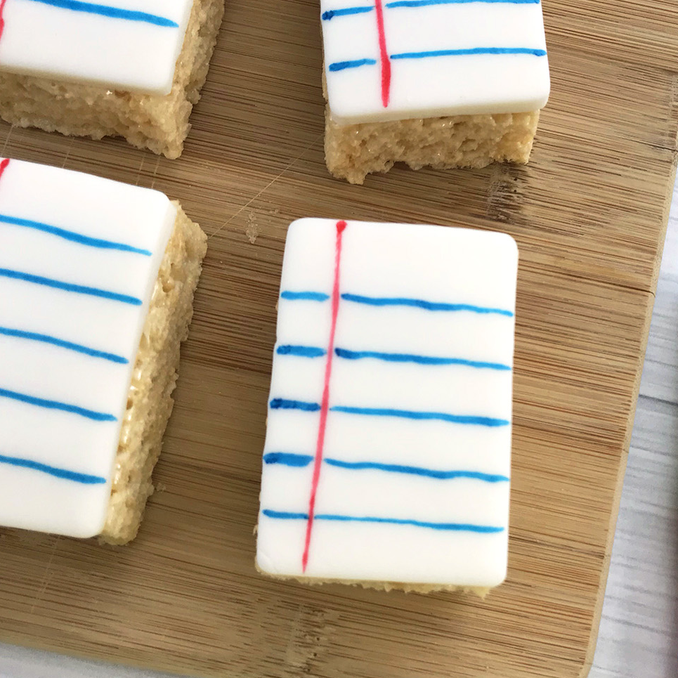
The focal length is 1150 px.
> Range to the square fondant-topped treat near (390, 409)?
23.3 cm
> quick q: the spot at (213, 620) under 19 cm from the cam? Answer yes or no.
no
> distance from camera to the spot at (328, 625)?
24.9 cm
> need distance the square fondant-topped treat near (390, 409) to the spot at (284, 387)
2.2 cm
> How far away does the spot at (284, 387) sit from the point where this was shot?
23.5 cm
